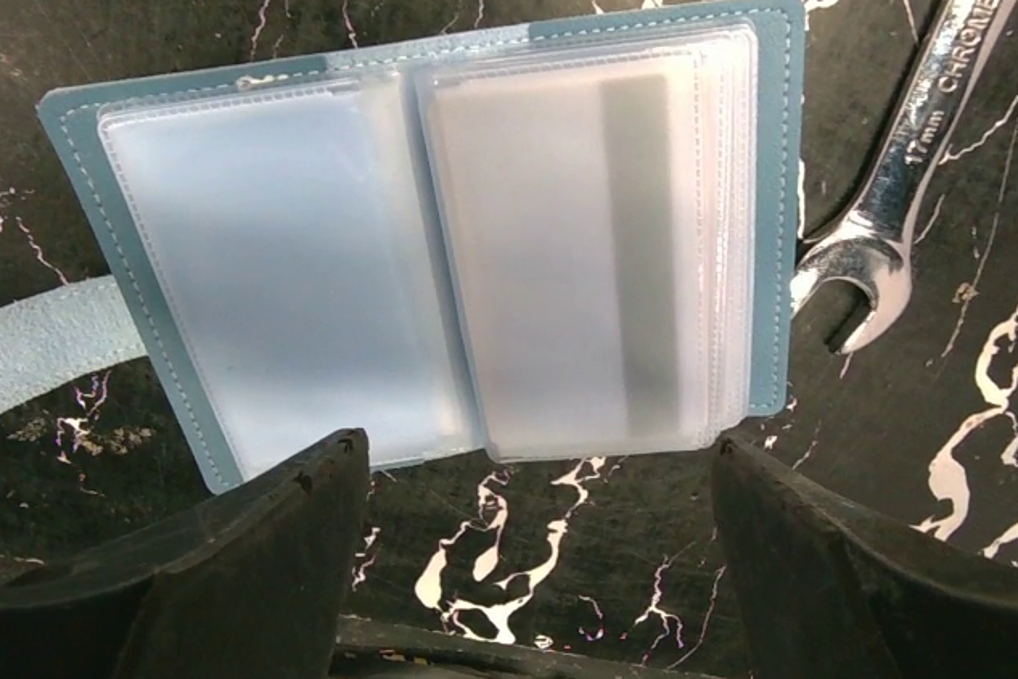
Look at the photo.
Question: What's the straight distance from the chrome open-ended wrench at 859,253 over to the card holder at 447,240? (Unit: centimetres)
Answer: 10.2 cm.

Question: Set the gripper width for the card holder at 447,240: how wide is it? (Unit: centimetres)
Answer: 9.8 cm.

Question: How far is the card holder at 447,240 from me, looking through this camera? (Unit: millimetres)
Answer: 153 mm.

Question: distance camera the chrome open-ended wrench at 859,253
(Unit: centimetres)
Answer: 17.3 cm.

